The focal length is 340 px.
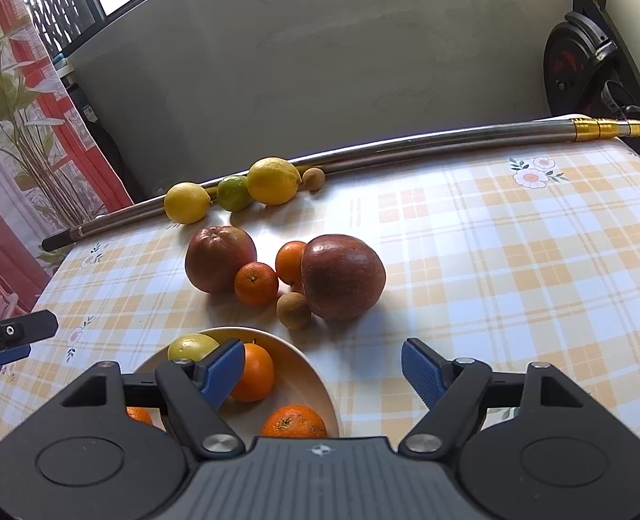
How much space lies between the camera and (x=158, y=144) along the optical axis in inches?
59.28

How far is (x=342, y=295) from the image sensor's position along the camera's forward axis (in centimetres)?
22.9

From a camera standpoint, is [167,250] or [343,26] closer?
[167,250]

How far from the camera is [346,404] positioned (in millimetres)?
213

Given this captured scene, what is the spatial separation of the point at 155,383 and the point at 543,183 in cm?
36.7

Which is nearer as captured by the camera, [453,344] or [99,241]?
[453,344]

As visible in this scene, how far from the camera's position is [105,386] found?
0.246 ft

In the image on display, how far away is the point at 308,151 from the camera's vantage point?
4.886 ft

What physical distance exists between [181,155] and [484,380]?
1.723 metres

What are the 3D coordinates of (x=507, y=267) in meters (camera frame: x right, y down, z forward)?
(0.149, 0.006, 0.246)

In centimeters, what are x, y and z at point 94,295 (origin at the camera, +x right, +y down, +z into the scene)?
(-31.0, 5.0, 40.3)

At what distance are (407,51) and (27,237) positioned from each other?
1.414 m

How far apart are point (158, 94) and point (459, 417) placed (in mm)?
1677

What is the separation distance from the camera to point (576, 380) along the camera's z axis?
0.166 metres

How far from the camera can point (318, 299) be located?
0.234 meters

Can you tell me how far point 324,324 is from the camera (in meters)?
0.266

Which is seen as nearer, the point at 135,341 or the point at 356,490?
the point at 356,490

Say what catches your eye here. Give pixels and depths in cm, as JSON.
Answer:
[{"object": "long steel pole", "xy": [416, 145], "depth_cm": 38.5}, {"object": "brown kiwi", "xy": [293, 309], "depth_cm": 26.0}, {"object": "cream bowl", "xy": [314, 383], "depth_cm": 20.6}, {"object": "yellow-green fruit", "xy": [191, 347], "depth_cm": 22.7}, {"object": "small brown fruit", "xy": [313, 179], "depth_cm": 39.8}]
